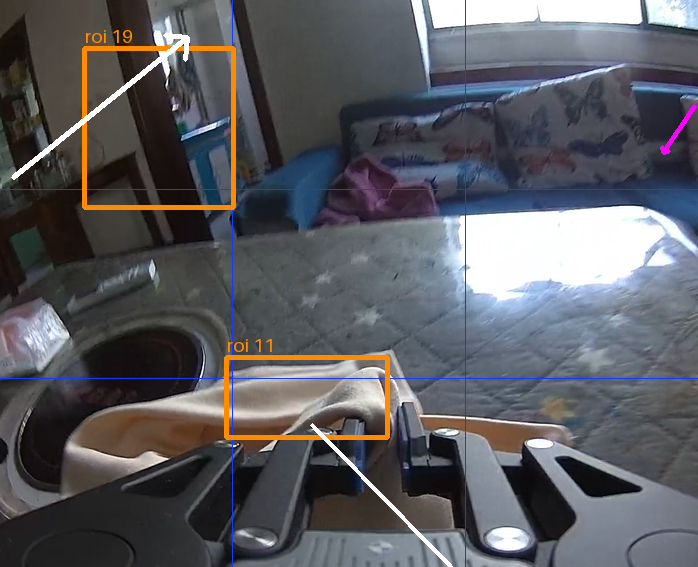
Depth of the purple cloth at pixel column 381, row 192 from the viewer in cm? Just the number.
151.5

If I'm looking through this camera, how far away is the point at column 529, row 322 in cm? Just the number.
32.8

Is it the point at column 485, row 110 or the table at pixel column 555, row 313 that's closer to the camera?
table at pixel column 555, row 313

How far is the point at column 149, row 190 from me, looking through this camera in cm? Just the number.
248.3

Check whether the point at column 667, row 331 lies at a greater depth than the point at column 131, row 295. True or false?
False

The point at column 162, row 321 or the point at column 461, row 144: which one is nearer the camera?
point at column 162, row 321

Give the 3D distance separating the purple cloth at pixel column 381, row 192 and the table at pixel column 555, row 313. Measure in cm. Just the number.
123.9

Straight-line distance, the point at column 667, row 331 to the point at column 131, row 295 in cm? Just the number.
64.3

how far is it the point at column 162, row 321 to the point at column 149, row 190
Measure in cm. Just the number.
234.5

